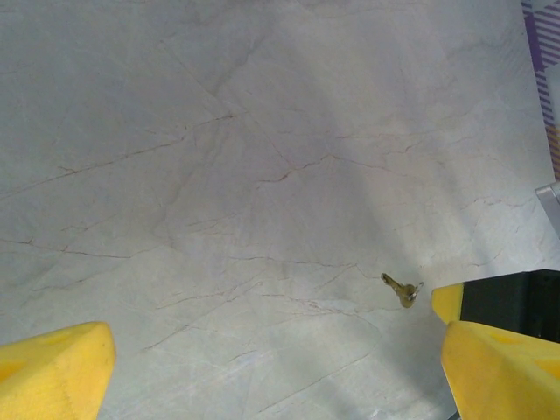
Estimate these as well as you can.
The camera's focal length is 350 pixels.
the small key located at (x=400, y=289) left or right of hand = right
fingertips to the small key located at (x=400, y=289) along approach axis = 16 cm
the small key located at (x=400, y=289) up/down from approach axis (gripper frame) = 11 cm down
